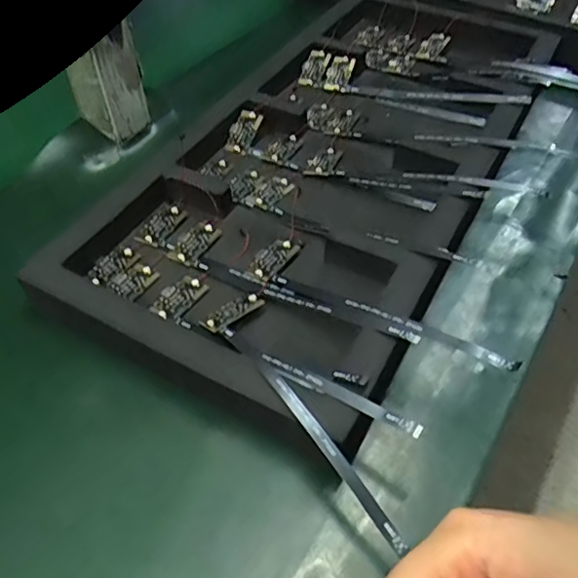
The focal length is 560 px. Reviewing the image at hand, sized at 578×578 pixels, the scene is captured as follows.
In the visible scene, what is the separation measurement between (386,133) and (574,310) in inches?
44.08

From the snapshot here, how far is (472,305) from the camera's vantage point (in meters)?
0.354

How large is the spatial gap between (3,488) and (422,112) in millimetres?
409

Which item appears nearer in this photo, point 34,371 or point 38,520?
point 38,520

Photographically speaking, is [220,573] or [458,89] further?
[458,89]

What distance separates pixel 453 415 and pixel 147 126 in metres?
0.337

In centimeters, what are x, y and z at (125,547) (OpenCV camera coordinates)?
(-7.6, 12.0, 26.0)

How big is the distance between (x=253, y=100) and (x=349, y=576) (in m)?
0.352

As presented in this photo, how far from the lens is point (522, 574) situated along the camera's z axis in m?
0.181

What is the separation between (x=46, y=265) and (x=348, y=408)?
202 mm

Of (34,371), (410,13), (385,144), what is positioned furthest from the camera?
(410,13)

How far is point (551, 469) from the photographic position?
104.9cm

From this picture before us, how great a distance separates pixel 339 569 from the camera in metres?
0.254

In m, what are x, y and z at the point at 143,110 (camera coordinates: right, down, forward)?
(-0.120, -0.148, 0.460)

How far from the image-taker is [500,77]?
46.7 centimetres

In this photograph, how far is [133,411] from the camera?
0.306m

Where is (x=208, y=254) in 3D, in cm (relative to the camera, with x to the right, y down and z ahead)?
(-5.4, -2.3, 37.2)

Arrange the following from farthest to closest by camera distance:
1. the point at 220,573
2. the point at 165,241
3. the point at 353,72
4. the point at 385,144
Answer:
the point at 353,72 > the point at 385,144 > the point at 165,241 > the point at 220,573

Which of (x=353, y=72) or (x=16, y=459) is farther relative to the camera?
(x=353, y=72)

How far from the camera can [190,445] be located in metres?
0.287

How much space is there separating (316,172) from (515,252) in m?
0.154

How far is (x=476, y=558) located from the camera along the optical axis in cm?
18.7

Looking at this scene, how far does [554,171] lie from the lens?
44.0 cm
